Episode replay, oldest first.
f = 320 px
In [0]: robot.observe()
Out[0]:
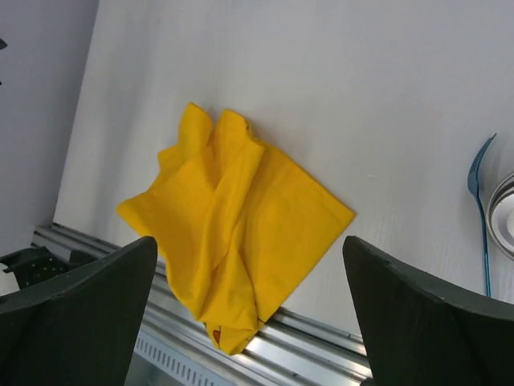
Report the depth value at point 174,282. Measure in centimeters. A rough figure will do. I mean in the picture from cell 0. 43
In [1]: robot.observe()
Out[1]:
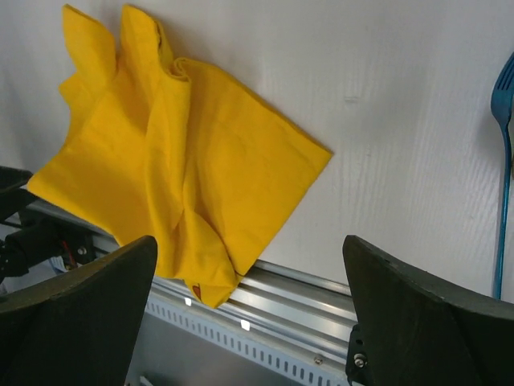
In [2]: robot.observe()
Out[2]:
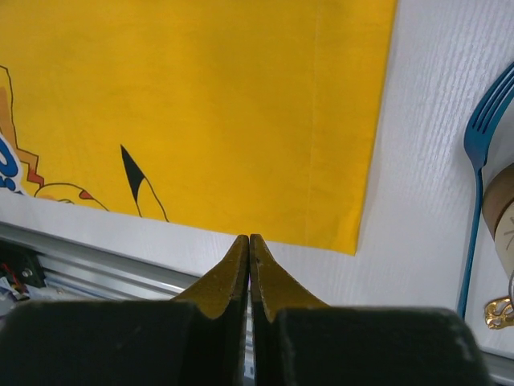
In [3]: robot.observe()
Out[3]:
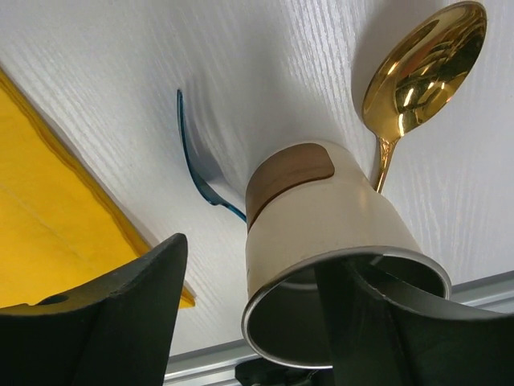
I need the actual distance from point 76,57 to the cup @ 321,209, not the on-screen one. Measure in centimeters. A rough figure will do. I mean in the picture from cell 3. 12
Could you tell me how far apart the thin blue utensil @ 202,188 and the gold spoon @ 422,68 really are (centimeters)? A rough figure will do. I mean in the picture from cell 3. 12
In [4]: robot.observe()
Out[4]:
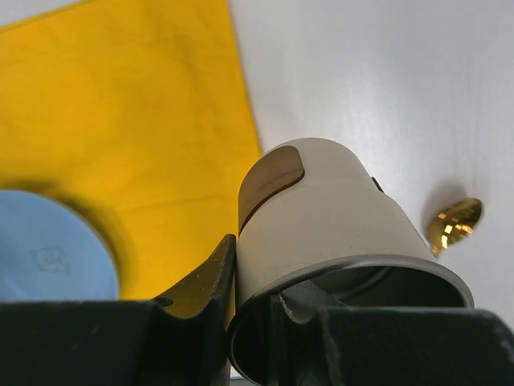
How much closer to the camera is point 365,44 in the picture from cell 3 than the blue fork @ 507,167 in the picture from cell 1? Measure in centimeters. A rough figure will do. 8
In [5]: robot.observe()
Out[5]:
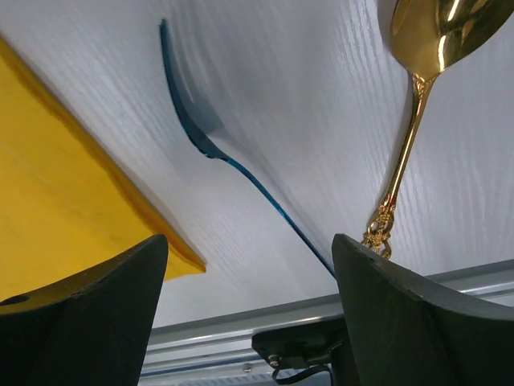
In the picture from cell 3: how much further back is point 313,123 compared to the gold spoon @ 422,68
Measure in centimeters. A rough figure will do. 4
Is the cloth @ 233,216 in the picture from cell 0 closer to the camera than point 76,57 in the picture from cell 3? nope
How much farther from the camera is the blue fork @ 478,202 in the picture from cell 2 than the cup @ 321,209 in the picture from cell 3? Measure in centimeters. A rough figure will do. 9
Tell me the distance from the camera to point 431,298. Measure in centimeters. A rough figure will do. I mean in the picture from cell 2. 25
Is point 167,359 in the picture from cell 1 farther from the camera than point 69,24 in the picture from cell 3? yep
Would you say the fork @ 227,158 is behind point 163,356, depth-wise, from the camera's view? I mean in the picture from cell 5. nope
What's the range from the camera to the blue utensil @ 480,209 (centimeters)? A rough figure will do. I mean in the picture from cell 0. 29
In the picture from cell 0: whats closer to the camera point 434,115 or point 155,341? point 434,115
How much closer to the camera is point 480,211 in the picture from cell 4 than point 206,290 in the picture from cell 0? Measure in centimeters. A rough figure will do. 15
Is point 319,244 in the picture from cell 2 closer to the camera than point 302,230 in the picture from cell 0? yep
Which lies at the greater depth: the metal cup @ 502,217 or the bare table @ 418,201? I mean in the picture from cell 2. bare table
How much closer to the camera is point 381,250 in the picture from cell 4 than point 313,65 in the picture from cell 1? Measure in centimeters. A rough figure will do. 16
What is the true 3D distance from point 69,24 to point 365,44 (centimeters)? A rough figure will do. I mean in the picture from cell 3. 12
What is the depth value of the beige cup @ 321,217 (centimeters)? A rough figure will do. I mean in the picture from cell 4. 10
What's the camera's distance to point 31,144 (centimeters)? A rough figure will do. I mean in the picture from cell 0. 75
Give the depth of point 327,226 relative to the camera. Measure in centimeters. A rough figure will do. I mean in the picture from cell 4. 10
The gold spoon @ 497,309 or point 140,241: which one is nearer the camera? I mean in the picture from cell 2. gold spoon @ 497,309
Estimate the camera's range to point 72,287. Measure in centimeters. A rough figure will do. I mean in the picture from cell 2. 45
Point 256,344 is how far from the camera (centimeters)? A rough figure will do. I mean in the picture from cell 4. 12
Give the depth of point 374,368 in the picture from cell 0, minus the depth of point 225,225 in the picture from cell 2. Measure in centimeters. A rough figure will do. -18
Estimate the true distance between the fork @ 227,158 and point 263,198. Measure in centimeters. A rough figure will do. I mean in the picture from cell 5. 4
